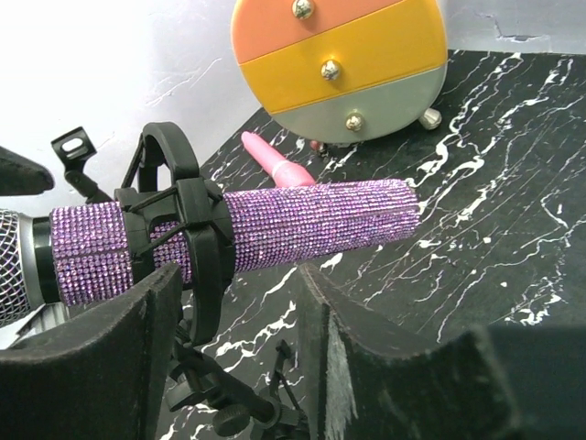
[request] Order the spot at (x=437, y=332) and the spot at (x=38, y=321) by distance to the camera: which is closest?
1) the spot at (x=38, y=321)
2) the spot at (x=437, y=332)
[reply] 2) the spot at (x=437, y=332)
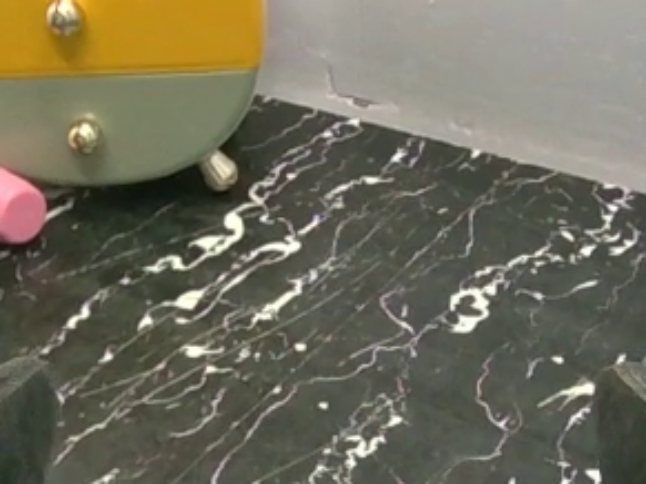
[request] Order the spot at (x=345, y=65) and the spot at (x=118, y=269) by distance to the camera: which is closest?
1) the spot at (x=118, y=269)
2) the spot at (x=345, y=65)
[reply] 1) the spot at (x=118, y=269)
